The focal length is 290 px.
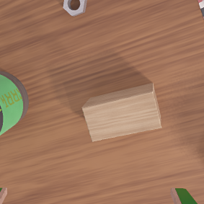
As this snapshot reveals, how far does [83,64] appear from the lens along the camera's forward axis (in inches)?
11.60

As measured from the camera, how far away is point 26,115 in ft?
1.05

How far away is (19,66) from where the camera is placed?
0.31 m

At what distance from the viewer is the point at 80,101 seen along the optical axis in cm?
30.5

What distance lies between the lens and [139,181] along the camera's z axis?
0.32 m

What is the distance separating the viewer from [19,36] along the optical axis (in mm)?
299

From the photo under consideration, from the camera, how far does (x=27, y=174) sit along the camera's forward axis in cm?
34.0

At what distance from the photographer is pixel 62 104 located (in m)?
0.31

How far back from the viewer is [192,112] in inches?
11.36
